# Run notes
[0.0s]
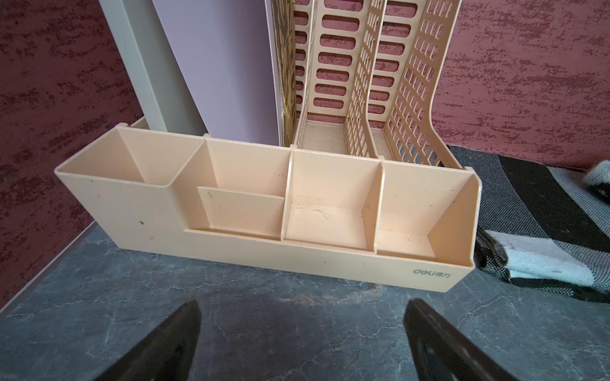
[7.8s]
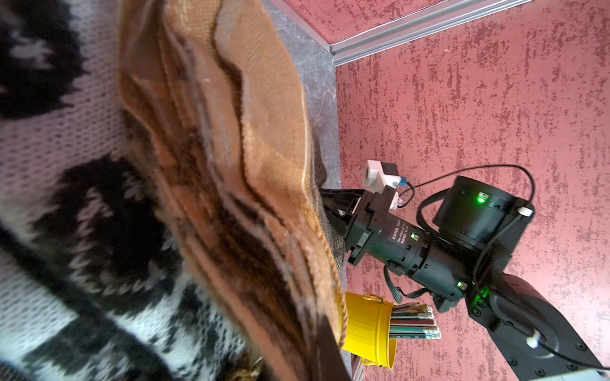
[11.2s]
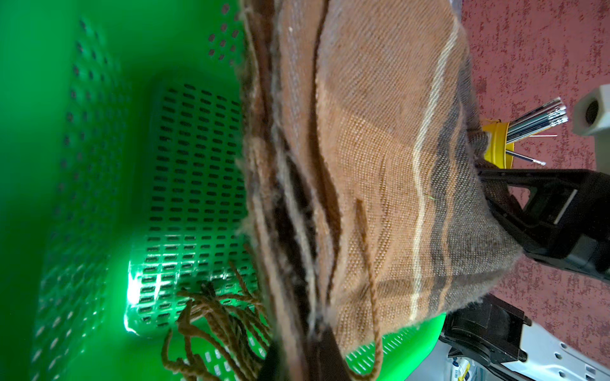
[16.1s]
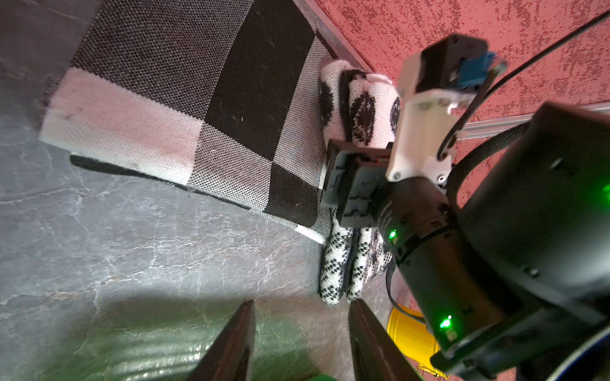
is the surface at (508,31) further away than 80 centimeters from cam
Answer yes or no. no
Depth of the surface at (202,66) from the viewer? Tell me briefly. 18.0 centimeters from the camera.
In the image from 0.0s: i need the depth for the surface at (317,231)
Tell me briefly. It's about 21.3 centimeters away.
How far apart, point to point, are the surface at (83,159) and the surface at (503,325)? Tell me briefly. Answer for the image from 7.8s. Roughly 31.4 centimeters.
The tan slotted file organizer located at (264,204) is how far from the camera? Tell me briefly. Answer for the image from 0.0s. Its depth is about 19.3 centimeters.
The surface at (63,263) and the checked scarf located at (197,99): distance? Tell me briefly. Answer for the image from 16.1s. Best guess: 14.0 centimeters.
